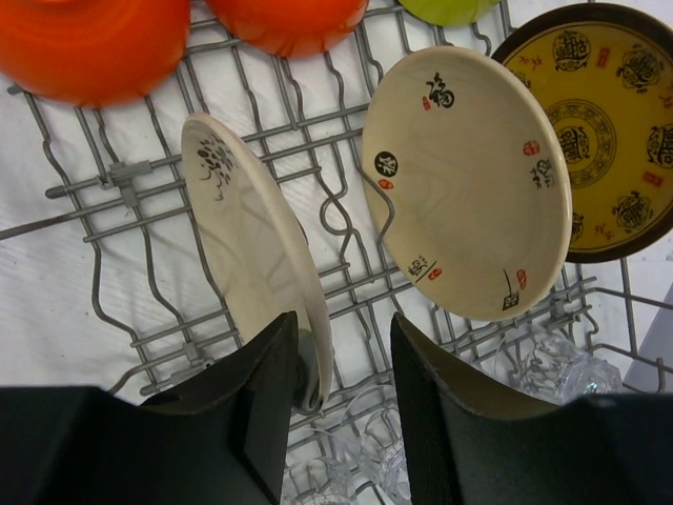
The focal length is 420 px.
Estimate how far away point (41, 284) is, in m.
0.24
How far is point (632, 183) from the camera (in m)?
0.23
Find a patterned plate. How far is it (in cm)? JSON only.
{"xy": [594, 62], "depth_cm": 22.6}
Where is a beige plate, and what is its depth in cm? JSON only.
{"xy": [461, 149], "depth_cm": 22.2}
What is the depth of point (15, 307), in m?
0.24
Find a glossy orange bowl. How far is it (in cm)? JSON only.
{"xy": [281, 26], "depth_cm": 22.8}
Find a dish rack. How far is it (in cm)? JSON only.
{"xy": [309, 149], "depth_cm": 27.4}
